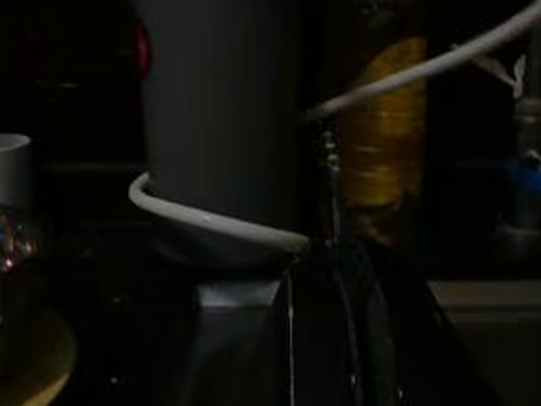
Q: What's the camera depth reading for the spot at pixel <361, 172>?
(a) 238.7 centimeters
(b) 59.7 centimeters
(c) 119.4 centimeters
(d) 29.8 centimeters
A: (b)
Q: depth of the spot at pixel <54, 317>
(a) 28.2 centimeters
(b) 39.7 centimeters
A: (b)
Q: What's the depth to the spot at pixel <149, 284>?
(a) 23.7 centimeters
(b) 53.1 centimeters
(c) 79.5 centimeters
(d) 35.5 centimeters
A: (b)
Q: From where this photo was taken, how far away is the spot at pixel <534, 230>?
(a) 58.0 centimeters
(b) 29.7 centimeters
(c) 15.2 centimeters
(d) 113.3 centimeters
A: (a)
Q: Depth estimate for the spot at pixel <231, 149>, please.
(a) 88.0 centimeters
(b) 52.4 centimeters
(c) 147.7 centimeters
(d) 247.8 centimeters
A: (b)
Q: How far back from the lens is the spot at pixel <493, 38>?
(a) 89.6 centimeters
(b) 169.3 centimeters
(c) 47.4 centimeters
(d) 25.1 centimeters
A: (c)
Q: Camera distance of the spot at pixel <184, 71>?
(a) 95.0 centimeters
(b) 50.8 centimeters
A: (b)
